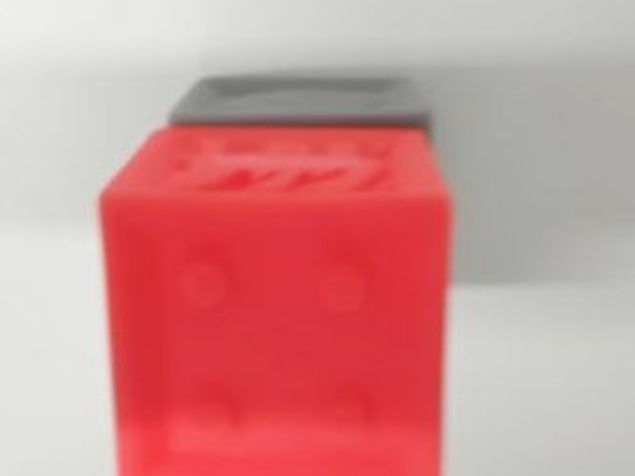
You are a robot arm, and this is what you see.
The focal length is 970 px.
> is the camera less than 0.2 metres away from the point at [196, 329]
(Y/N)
Y
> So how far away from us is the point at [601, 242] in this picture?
0.25 metres
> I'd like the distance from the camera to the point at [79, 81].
0.24 metres
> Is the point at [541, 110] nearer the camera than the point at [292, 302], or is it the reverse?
The point at [292, 302]
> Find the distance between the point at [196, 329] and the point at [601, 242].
0.14 metres
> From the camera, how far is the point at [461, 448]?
0.27 metres
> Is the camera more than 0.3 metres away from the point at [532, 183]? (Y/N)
N
